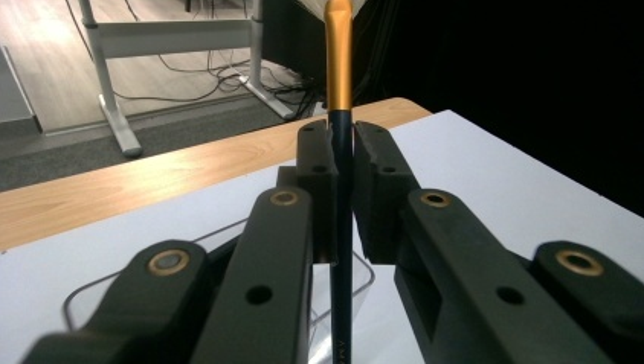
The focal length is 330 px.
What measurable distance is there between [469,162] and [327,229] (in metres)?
0.418

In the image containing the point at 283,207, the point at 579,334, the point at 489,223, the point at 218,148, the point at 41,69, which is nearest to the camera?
the point at 579,334

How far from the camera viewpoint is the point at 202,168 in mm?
383

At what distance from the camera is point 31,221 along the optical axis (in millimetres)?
288

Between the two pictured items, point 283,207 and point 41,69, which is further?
point 41,69

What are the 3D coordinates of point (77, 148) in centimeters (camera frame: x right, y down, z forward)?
(-98.4, -13.5, 131.1)

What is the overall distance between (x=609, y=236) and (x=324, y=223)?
0.445 meters

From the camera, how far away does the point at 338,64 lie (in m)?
0.106

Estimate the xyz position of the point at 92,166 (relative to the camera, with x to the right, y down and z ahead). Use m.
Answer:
(-0.876, -0.059, 1.246)

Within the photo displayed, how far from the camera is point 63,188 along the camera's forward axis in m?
0.324

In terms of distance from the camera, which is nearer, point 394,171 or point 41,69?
point 394,171

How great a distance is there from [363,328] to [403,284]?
18.1 cm

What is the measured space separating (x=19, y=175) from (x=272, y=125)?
102.5 centimetres

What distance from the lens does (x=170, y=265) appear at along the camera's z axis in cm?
6.1

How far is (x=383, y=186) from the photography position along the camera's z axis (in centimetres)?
8.3

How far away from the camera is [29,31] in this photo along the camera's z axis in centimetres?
210.0

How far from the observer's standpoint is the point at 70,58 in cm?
191.4
